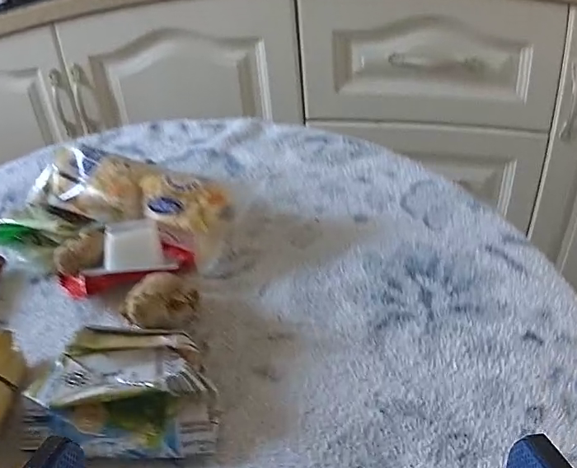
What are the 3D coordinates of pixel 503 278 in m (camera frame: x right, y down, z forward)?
(0.109, 0.021, 0.243)

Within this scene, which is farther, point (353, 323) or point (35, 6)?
point (35, 6)

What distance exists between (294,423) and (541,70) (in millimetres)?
693

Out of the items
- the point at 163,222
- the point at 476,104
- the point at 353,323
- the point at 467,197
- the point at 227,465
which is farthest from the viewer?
the point at 476,104

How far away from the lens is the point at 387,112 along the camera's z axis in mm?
764

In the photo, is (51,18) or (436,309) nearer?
(436,309)

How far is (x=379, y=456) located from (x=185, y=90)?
0.714m

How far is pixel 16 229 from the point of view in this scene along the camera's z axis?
0.908 feet

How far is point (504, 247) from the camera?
26.1 centimetres

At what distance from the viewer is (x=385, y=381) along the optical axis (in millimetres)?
201

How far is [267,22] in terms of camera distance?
69.9cm

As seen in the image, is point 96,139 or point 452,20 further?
point 452,20

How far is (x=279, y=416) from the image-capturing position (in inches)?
7.55

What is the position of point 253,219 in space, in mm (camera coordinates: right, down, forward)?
(-20, -9, 298)

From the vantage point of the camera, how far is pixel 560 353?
0.659 ft

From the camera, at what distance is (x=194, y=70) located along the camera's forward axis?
0.760 meters

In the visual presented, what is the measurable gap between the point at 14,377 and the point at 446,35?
0.683m

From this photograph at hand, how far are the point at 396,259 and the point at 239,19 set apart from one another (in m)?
0.565

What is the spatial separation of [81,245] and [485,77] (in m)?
0.648

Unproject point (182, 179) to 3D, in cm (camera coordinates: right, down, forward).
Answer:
(-5.6, -3.0, 26.9)

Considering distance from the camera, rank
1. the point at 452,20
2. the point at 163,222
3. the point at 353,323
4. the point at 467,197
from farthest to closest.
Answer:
1. the point at 452,20
2. the point at 467,197
3. the point at 163,222
4. the point at 353,323

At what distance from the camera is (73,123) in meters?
0.846
